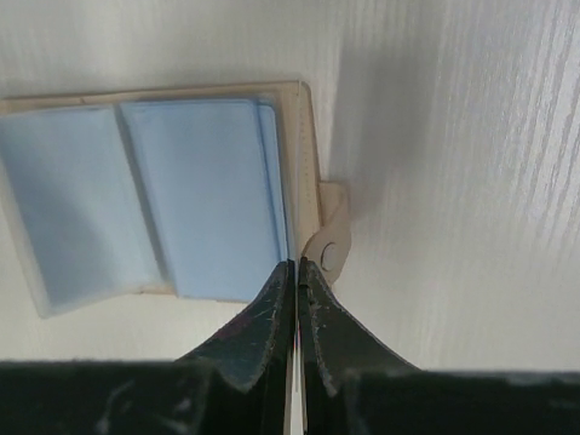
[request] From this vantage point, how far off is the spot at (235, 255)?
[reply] Roughly 21.8 centimeters.
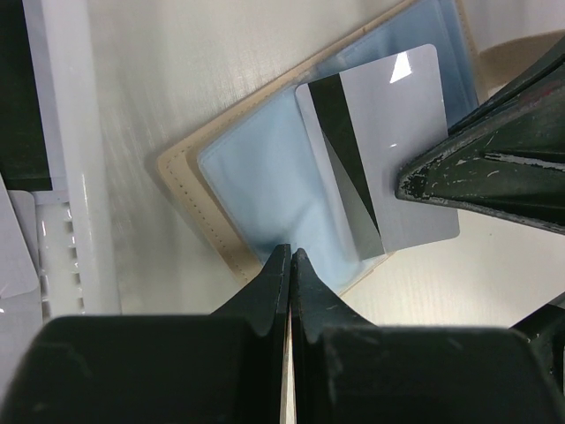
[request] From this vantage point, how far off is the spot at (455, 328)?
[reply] Roughly 3.3 centimeters.
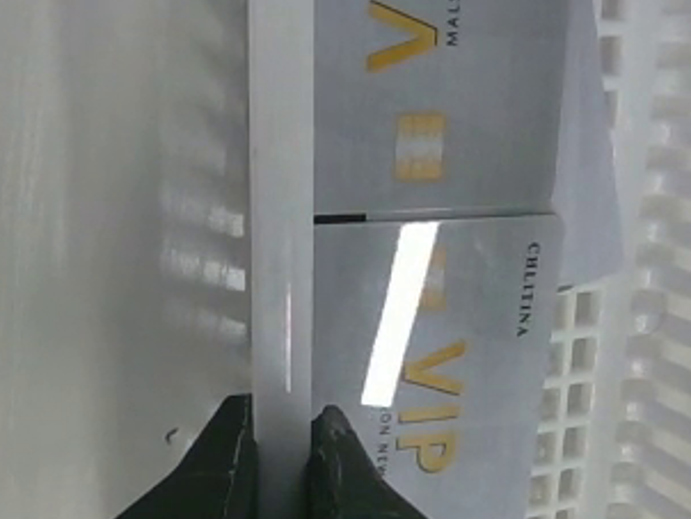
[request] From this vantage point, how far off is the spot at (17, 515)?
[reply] Roughly 14.4 centimeters.
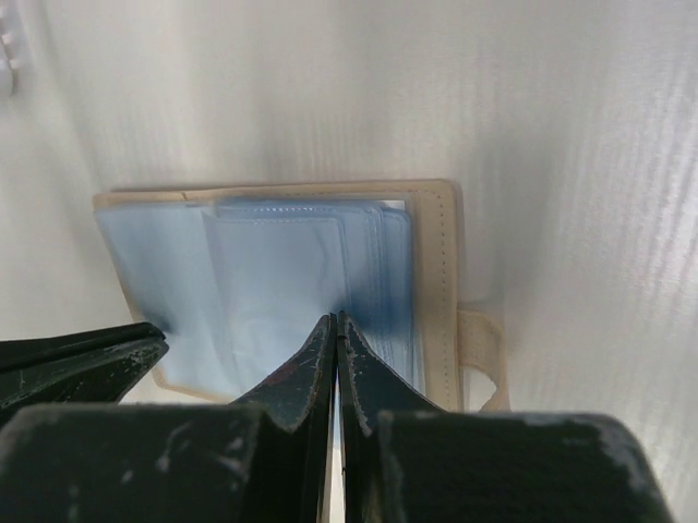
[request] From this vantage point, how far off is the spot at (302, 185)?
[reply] Roughly 14.3 centimeters.
